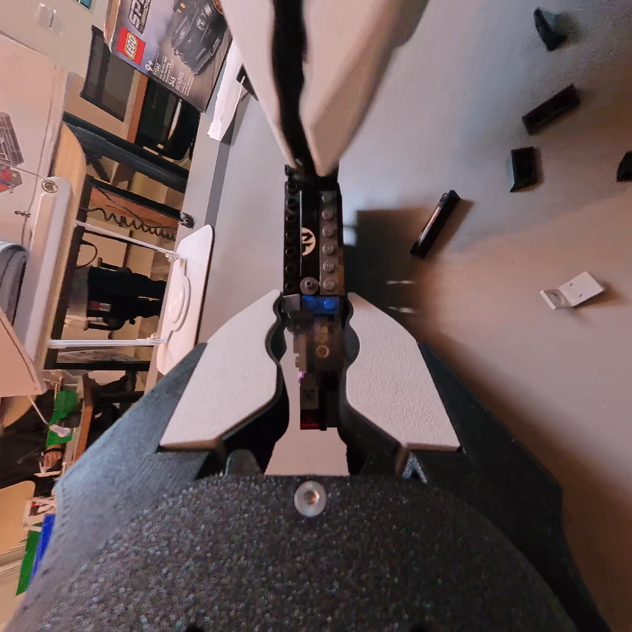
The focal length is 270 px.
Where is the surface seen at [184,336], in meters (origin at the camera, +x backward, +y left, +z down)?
(-0.374, 0.186, 0.029)

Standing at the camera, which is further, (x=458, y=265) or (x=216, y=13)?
(x=216, y=13)

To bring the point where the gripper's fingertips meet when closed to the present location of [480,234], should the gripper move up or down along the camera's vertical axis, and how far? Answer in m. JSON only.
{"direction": "up", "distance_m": 0.027}

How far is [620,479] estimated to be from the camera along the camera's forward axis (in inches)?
3.15

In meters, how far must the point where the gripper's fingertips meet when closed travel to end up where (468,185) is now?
0.092

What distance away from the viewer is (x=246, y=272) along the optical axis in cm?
27.7

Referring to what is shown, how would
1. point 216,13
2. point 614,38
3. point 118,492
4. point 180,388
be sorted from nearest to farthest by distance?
point 118,492 → point 180,388 → point 614,38 → point 216,13

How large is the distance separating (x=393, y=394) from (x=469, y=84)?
6.29 inches

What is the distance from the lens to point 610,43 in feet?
0.317

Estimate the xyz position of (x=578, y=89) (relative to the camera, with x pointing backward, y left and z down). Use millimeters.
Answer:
(-101, -100, -87)

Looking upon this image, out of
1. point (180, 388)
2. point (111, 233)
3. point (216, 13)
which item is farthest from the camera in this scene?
point (216, 13)

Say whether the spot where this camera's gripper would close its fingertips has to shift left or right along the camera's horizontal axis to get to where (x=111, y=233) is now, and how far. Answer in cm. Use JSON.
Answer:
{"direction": "left", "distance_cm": 25.7}

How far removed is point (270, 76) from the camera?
3.41 inches

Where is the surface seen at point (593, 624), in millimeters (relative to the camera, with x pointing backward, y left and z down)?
(-39, -41, 46)

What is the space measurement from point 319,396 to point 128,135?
5.706ft

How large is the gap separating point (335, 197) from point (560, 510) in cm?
14.0

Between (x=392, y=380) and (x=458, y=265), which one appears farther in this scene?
(x=458, y=265)

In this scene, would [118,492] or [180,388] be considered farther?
[180,388]

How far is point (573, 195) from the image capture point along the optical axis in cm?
9.8

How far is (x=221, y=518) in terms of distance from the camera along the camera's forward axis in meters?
0.046

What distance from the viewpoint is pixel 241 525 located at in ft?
0.149

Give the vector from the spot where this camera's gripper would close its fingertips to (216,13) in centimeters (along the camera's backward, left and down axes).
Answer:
(-26.4, 15.3, -45.6)

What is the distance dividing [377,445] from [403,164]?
15.5 cm

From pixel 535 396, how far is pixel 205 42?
0.627m

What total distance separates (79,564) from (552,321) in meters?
0.142

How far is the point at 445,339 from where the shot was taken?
123 millimetres

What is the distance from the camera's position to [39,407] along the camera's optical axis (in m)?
1.576
